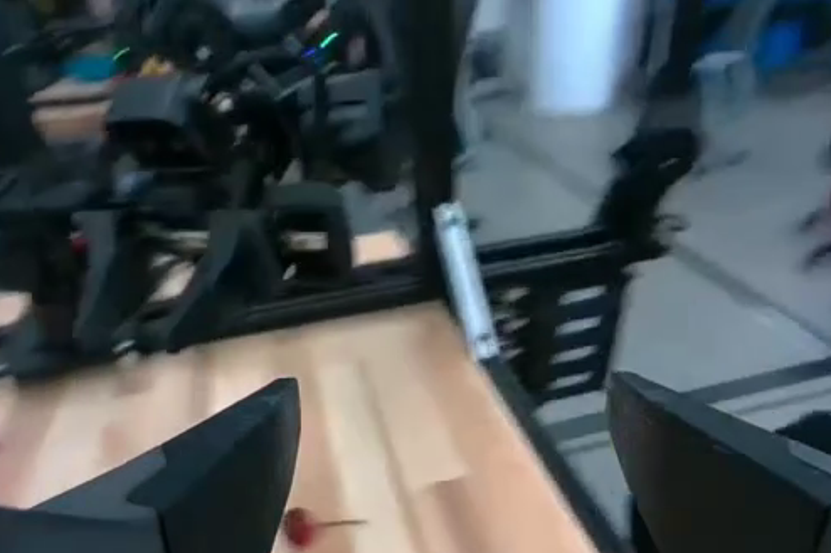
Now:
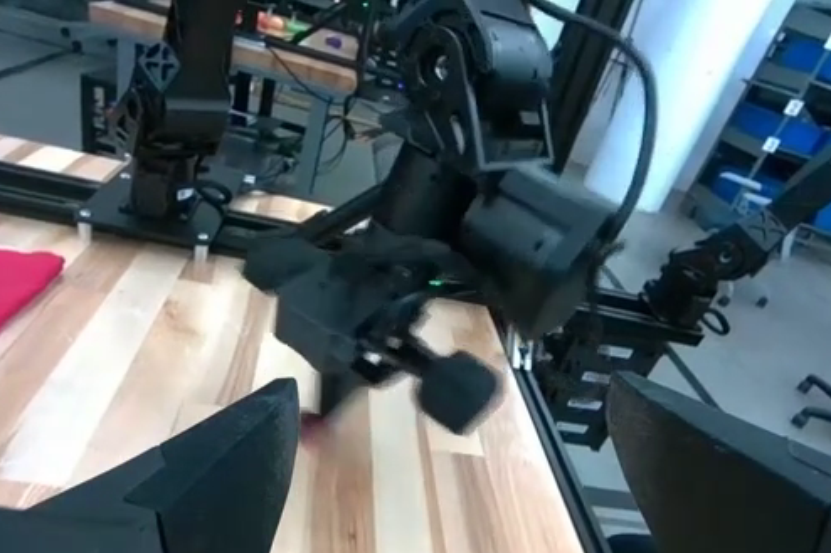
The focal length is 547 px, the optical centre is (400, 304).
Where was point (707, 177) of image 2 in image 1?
[646, 52]
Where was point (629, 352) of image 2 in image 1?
[600, 288]
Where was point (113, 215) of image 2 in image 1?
[27, 359]
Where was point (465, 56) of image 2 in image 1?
moved
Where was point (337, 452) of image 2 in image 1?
[311, 535]
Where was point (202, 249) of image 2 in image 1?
[131, 356]
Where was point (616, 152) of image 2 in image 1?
[547, 63]
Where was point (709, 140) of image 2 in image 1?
[635, 13]
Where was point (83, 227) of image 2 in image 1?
[6, 380]
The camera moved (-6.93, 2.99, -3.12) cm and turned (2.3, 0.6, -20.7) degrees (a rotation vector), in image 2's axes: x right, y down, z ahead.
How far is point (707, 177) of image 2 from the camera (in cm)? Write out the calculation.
In image 1: (646, 52)
Lens distortion: small
Corrected for the turn = (646, 52) rotated by (-2.3, -0.6, 20.7) degrees = (704, 178)
Shift in x = 704 - 707 = -3 px, too small to triangulate
Estimated depth ~ 474.1 cm
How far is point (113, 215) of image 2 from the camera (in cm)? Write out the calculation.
In image 1: (27, 359)
Lens distortion: small
Corrected for the turn = (27, 359) rotated by (-2.3, -0.6, 20.7) degrees = (19, 244)
Shift in x = 19 - 113 = -94 px
Pixels from centre = 19 - 400 = -381 px
Depth = (focal length * move right - pixels from centre * move ahead) / shift = (547 * (-6.93) - (-381) * (-3.12)) / (-94) = (-3790.71 - 1188.72) / (-94) = -4979.43 / (-94) = 53.0 cm
